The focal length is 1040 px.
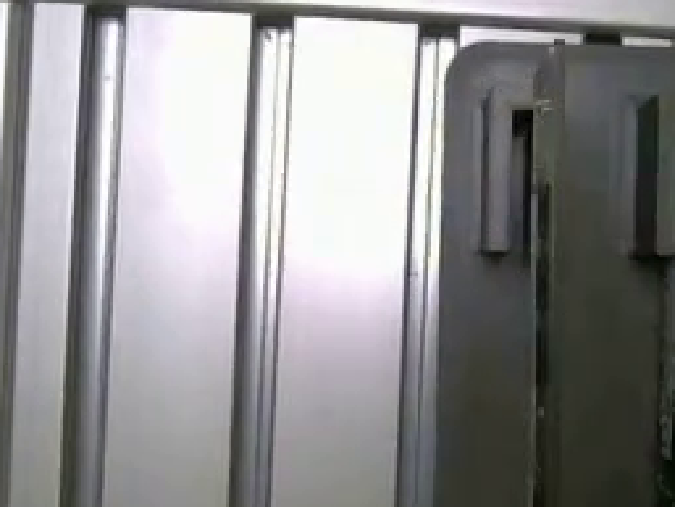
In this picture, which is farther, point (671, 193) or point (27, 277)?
point (27, 277)

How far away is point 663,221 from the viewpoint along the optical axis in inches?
8.27

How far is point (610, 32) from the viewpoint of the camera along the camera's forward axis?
24.3cm

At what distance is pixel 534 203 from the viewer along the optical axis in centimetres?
21.3

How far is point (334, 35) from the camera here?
0.812 ft

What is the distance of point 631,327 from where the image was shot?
231mm

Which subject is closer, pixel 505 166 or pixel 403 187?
pixel 505 166

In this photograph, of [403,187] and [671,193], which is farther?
[403,187]

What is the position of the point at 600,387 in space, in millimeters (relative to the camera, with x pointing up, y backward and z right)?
(-31, -231, 60)

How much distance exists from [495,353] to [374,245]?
3.9cm

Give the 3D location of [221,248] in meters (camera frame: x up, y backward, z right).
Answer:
(0.001, -0.248, -0.027)

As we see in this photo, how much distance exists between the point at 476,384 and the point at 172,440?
0.239 ft

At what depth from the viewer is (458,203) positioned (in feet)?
0.770

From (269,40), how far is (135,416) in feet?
0.310

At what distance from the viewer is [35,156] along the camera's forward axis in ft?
0.822

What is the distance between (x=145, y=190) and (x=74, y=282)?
2.7cm

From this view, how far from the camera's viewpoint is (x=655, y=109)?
216 millimetres

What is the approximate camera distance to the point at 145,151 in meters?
0.250

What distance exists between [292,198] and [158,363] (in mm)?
50

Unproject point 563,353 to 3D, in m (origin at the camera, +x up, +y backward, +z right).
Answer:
(-0.023, -0.232, 0.052)

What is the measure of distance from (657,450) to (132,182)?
0.137 metres
